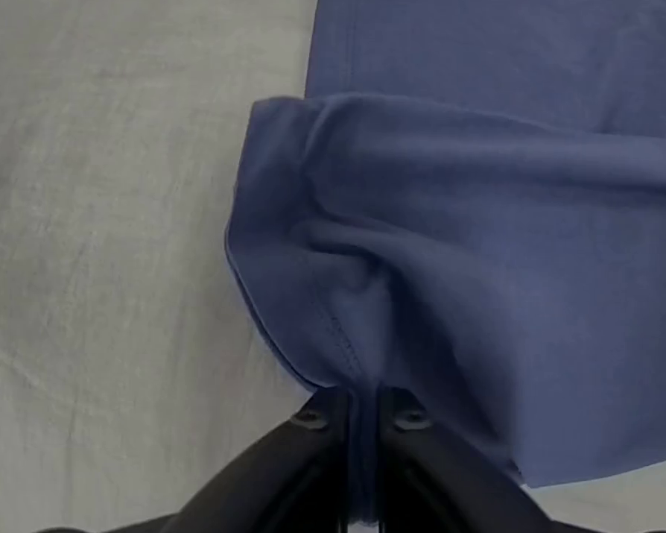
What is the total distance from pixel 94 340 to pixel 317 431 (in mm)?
91

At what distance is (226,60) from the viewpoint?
0.17 m

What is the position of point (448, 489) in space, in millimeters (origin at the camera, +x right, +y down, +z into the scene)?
(20, 41, 68)

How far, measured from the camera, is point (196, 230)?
0.15m

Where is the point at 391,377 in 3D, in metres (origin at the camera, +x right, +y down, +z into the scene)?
(0.018, 0.035, 0.127)

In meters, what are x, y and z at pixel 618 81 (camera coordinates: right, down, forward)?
(0.142, -0.088, 0.163)

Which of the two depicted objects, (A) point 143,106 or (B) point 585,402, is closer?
(B) point 585,402

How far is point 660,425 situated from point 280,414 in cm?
13.9

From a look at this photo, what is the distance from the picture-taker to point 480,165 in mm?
145

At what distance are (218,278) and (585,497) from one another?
0.15 metres

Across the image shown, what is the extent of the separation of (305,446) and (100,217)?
0.390ft

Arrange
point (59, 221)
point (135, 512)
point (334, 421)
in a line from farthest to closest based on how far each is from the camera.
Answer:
point (59, 221)
point (135, 512)
point (334, 421)

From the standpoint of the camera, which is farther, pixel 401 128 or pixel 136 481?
pixel 401 128

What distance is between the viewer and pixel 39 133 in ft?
0.53

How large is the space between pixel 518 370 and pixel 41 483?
0.555ft

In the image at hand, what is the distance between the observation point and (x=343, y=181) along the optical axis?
0.15 metres

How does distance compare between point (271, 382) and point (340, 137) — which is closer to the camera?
point (271, 382)

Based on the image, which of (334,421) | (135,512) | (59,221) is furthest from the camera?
(59,221)

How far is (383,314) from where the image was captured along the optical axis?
0.13 metres

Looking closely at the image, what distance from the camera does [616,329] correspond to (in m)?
0.13

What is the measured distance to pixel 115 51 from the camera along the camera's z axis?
177 mm

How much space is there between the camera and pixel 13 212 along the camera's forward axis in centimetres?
14.9

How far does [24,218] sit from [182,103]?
0.280ft
